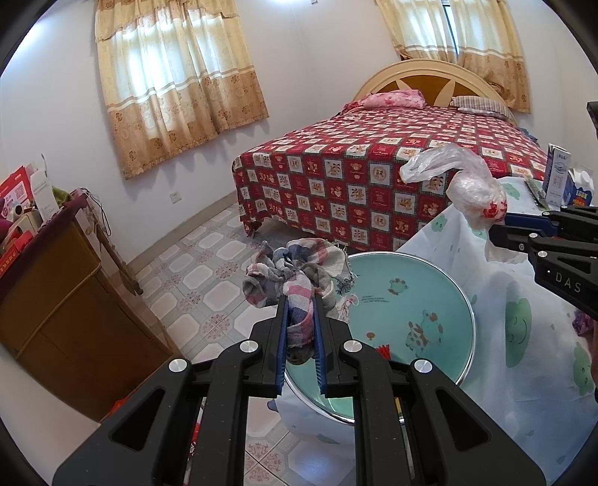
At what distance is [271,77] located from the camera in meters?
2.057

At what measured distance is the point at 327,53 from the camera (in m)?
2.133

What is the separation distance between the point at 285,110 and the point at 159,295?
7.555 feet

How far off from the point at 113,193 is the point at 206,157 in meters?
0.891

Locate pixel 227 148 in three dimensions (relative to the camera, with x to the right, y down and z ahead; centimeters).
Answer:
(-68.2, -93.2, 198.6)

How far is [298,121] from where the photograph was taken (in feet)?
8.325

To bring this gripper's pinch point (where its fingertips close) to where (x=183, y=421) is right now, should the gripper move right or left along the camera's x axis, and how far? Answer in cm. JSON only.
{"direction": "left", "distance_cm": 3.4}

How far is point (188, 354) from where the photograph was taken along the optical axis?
898mm

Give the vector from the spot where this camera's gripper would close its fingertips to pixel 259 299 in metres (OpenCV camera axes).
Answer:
(-0.028, 0.004, 0.030)

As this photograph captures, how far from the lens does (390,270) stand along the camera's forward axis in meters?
0.306

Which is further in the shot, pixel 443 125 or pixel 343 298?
pixel 443 125

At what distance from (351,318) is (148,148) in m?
1.825

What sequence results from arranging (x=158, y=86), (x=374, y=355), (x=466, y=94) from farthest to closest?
(x=466, y=94), (x=158, y=86), (x=374, y=355)

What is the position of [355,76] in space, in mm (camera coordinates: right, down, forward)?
(672, -2038, 2165)

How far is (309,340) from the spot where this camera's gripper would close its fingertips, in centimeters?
2.8

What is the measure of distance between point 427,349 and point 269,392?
0.322m

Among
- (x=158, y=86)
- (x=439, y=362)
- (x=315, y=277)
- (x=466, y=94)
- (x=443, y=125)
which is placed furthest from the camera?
(x=466, y=94)

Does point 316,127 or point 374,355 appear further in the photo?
point 316,127

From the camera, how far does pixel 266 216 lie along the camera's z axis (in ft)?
4.573

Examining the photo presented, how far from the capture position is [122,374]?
59.1 centimetres

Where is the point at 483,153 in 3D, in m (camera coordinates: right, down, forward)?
(0.589, -0.298, 0.516)

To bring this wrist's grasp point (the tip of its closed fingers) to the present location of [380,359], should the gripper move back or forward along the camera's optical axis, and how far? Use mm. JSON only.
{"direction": "back", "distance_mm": 63}

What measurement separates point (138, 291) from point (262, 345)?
1.709 meters

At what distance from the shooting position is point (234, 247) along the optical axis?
1548 millimetres

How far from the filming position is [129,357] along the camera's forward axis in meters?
0.614

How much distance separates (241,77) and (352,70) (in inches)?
52.63
